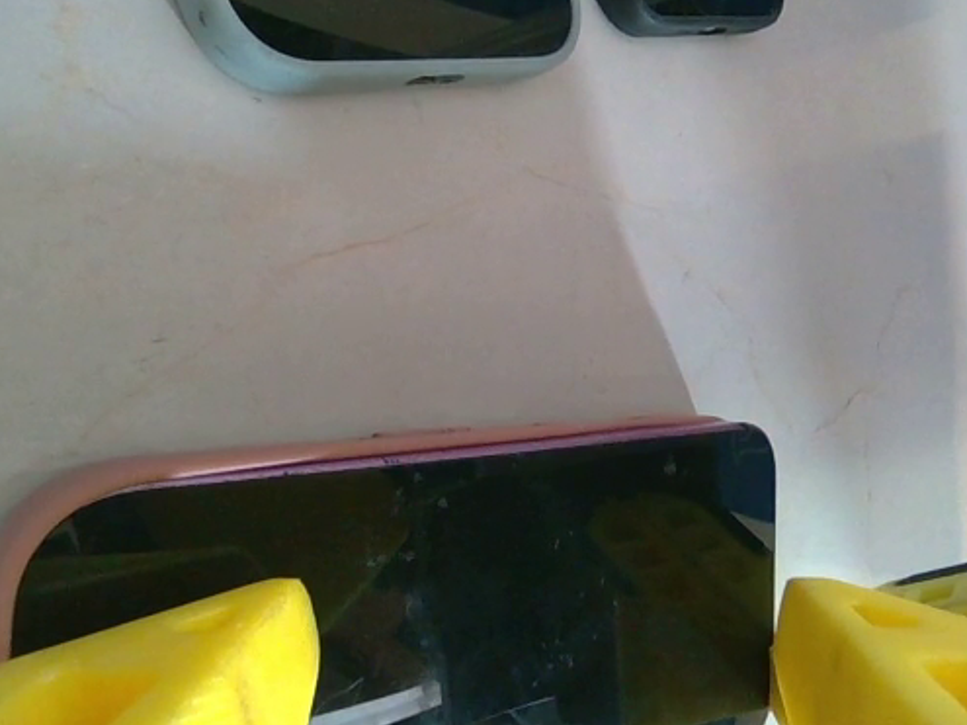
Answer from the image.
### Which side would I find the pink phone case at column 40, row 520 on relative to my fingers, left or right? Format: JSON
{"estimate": "left"}

